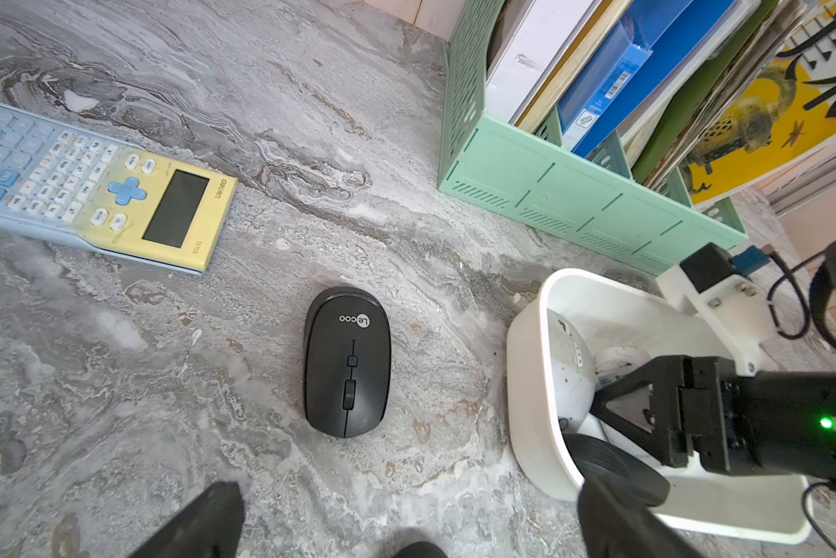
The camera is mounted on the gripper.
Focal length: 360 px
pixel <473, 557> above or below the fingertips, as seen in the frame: Below
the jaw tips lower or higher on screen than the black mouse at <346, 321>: Lower
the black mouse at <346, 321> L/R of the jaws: Left
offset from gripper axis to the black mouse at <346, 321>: Left: 0.042 metres, down: 0.037 metres
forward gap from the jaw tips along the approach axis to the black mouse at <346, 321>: 0.139 metres
